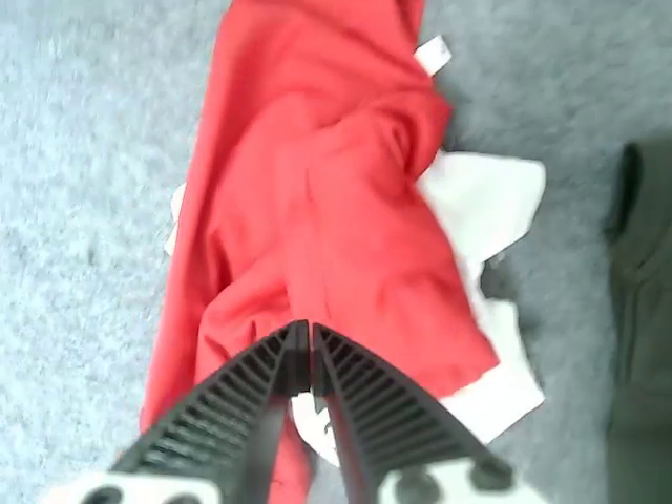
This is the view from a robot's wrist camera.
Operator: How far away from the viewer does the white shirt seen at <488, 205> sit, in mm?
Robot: 229
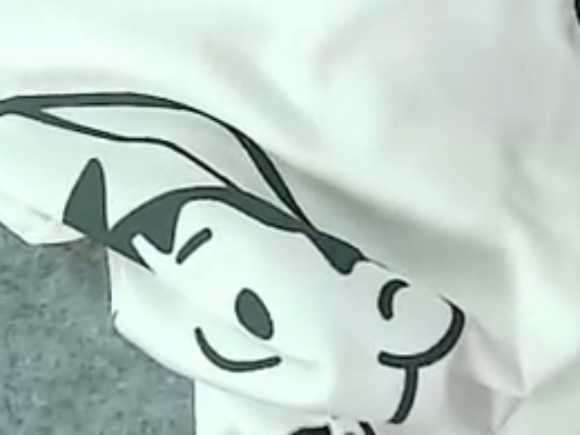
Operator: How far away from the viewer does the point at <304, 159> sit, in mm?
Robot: 207
